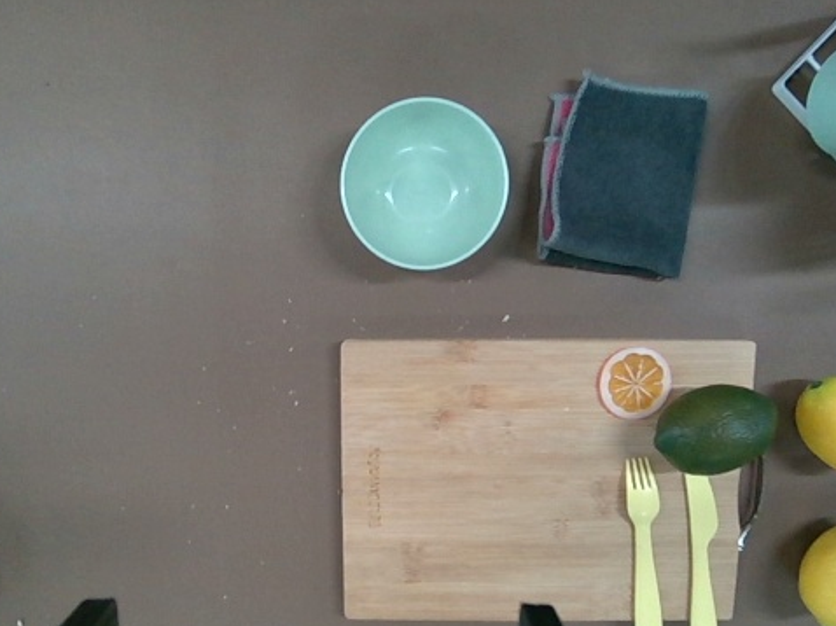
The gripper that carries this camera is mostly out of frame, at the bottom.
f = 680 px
> How far does the camera sit from the cutting board at (541, 474)? Reply in plain English.
About 54.9 cm from the camera.
> quick check: the cutting board at (541, 474) left or right of the tool tip
Reply in plain English.
That's right.
